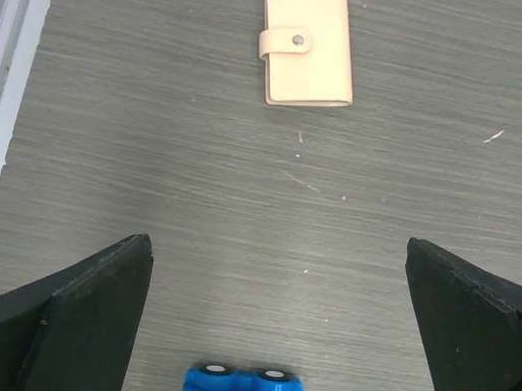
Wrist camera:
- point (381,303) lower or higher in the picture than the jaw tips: lower
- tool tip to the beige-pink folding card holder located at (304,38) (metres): 0.274
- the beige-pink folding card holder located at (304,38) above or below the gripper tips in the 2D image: above
